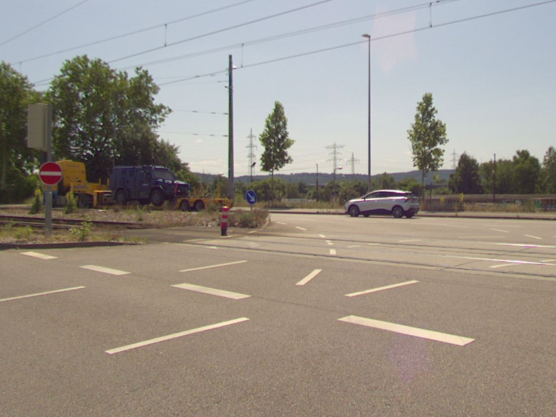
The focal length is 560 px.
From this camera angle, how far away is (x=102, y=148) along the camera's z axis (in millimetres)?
59174

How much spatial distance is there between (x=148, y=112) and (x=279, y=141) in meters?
20.4

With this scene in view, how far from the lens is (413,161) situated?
125ft

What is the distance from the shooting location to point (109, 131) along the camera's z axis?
55.8 m

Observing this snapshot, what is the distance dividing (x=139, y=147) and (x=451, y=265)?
4588 centimetres

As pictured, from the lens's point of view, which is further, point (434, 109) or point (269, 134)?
point (269, 134)

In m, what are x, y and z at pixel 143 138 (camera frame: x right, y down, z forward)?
(-12.19, -6.31, 52.47)

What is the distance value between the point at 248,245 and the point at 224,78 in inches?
1346

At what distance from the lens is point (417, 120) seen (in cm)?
3848

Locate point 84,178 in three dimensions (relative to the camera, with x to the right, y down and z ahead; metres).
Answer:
(-15.67, -2.48, 47.76)

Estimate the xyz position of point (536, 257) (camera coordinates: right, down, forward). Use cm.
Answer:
(504, 94, 1059)

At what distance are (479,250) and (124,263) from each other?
748 centimetres

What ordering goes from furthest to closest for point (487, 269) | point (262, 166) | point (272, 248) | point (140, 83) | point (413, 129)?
point (140, 83)
point (262, 166)
point (413, 129)
point (272, 248)
point (487, 269)

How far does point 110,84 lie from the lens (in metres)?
55.4

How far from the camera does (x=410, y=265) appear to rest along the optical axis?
9956 mm

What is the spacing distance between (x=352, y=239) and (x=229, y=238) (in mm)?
3755

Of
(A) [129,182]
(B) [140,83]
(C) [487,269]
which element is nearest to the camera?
(C) [487,269]

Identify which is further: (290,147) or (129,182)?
(290,147)

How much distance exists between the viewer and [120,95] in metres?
55.7

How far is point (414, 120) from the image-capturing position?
38451mm

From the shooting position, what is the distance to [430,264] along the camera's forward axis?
9.80 m

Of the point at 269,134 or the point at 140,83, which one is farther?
the point at 140,83

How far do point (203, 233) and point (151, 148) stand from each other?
116ft
